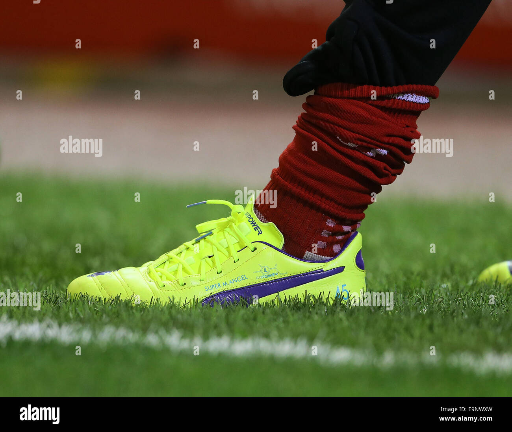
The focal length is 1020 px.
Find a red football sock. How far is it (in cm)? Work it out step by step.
Pixel: (341, 162)
Opposite edges: (284, 250), (398, 85)
Size in pixels = sqrt((398 - 284)^2 + (250 - 85)^2) = 201 px
Physical size: about 18.9 cm
Distance = focal length * physical size / size in pixels = 1020 * 18.9 / 201 = 95.9 cm
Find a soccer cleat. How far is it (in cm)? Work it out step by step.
Pixel: (231, 269)
Opposite edges: (67, 287), (362, 261)
Size in pixels = sqrt((362 - 67)^2 + (287 - 261)^2) = 296 px
Physical size: about 28.8 cm
Distance = focal length * physical size / size in pixels = 1020 * 28.8 / 296 = 99.2 cm
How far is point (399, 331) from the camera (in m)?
0.89
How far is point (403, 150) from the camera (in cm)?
95.7
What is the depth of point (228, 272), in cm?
98.3
